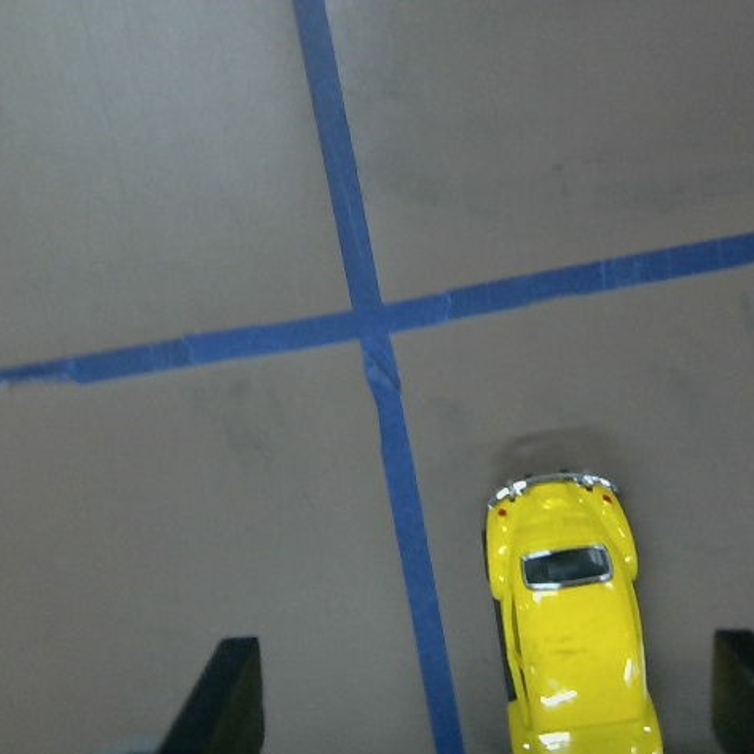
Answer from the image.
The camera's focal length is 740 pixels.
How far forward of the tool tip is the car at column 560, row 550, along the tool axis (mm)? Approximately 67 millimetres
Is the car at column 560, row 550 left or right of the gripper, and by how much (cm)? 2.8 centimetres to the right
